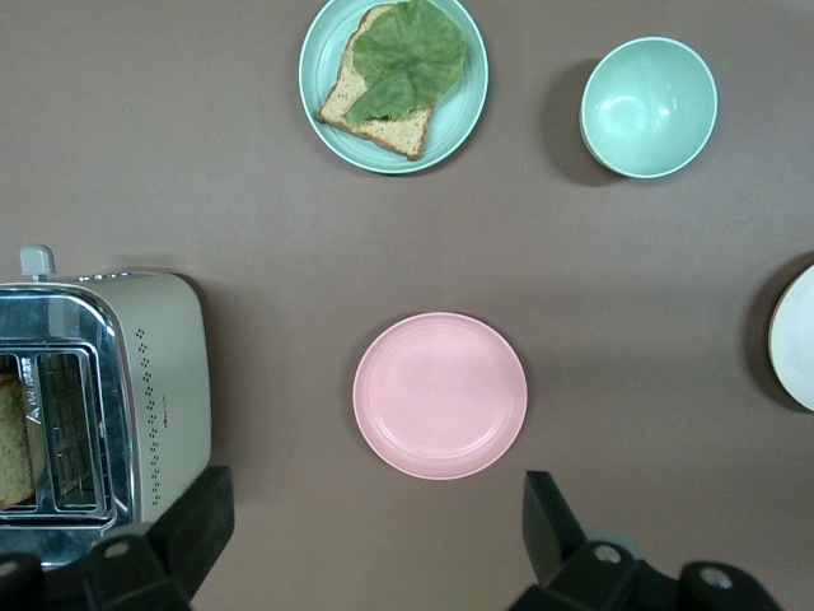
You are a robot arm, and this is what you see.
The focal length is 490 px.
1. Along the direction of approach, how far does the pink plate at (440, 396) lie ahead of the tips, in cm? Roughly is fine.
41 cm
2. How far to the left or right of where the gripper is pointing is the pink plate, in cm? Roughly is fine.
4 cm to the right
